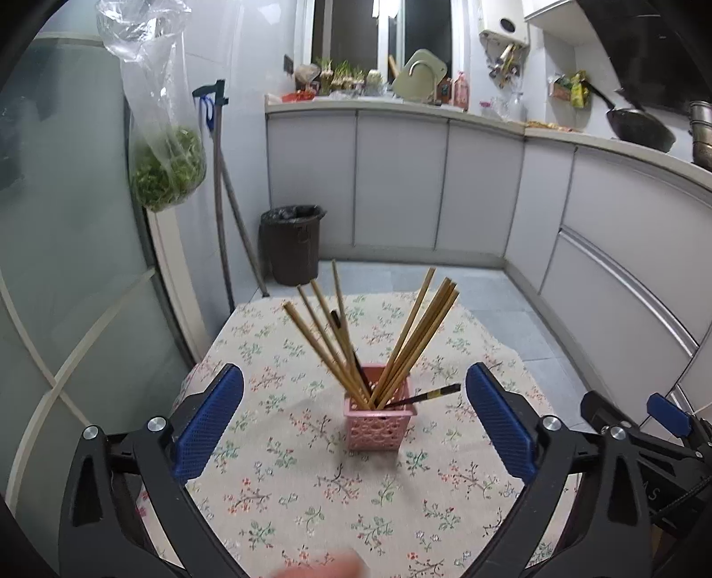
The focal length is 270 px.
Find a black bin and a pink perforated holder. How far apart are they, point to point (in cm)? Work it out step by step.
Black bin: at (292, 242), depth ≈ 106.2 cm
Pink perforated holder: at (378, 426), depth ≈ 28.3 cm
Gap in the image plane ≈ 44.3 cm
Depth gap = 106.2 − 28.3 = 77.9 cm
Distance = √(gap in the image plane² + depth gap²) = √(44.3² + 77.9²) = 89.6 cm
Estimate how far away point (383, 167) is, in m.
1.125
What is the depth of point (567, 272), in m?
0.802
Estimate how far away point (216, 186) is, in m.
0.580
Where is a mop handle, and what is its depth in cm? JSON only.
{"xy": [220, 209], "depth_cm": 61.6}
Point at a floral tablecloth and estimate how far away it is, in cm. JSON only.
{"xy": [312, 503], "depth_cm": 24.8}
